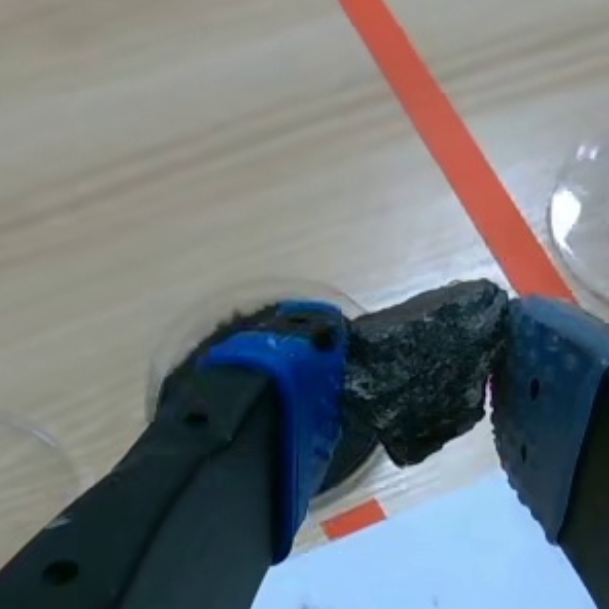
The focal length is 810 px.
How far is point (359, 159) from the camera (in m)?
0.346
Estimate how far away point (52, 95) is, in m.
0.366
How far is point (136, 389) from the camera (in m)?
0.293
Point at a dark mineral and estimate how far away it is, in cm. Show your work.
Location: (420, 354)
Endpoints: (415, 461), (430, 293)
Size in the image = √((430 - 415)² + (461 - 293)²) = 169 px
Actual size ≈ 2.9 cm
Distance from the camera = focal length · actual size / size in the image = 810 · 2.9 / 169 = 13.9 cm
